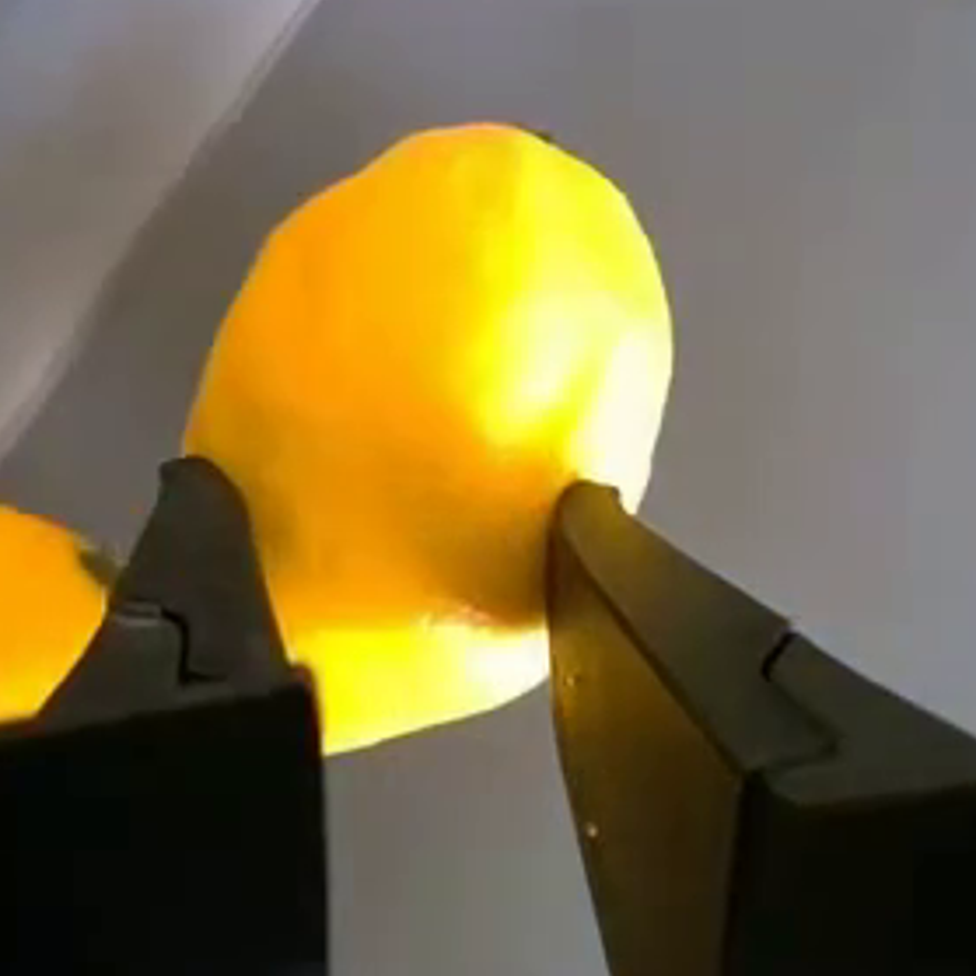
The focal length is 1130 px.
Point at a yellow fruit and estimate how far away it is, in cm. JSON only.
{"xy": [435, 379], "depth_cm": 10.0}
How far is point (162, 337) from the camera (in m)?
0.156
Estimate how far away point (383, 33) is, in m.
0.163
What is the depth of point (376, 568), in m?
0.103
